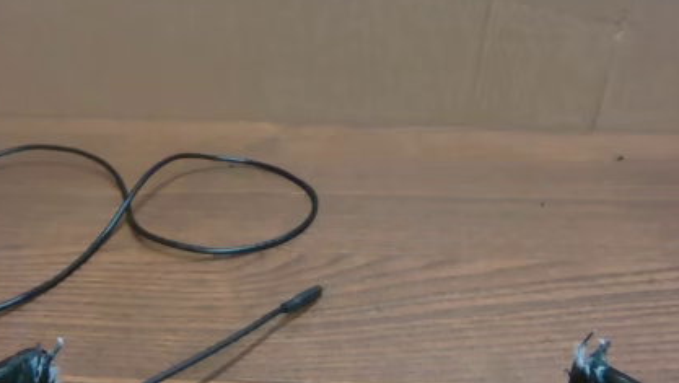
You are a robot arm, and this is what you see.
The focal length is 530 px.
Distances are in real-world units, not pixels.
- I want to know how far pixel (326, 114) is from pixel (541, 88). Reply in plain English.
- It's about 247mm.
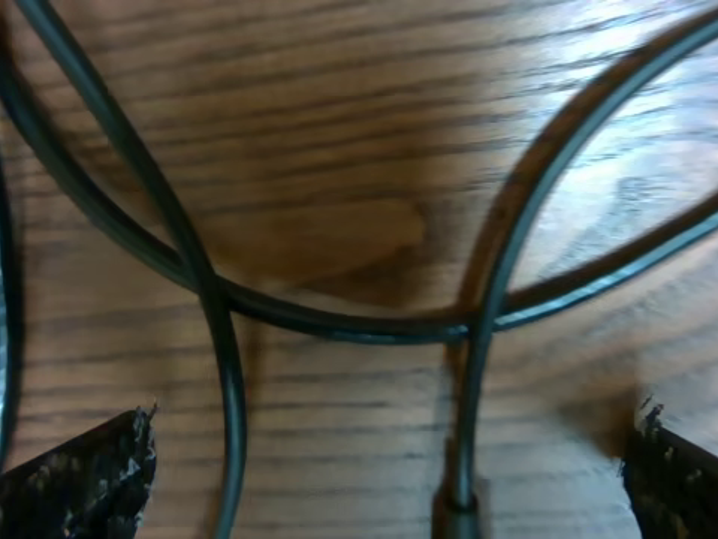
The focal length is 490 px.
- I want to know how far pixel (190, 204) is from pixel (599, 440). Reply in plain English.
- It's about 97mm.
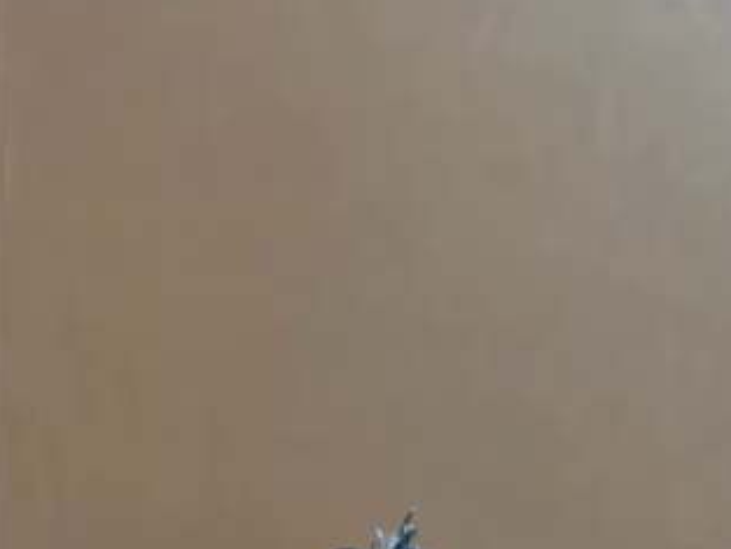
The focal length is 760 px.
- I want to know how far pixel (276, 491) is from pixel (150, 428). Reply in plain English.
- It's about 107mm.
